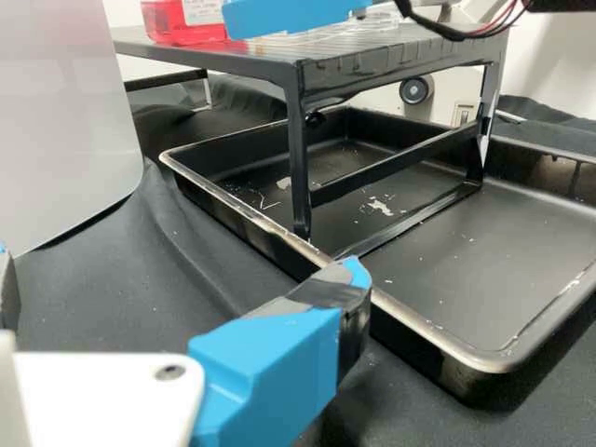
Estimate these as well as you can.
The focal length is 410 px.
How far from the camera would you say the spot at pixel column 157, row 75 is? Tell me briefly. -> Around 0.751 m.
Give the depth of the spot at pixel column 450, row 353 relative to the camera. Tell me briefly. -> Looks like 0.197 m.
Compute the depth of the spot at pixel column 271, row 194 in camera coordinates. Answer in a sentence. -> It's about 0.452 m away.
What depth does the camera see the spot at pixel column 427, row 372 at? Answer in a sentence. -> The depth is 0.226 m.
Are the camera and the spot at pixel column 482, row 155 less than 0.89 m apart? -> Yes.
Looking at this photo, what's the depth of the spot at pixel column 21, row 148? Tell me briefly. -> Close to 0.338 m.
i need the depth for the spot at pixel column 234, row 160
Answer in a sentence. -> That's 0.500 m.
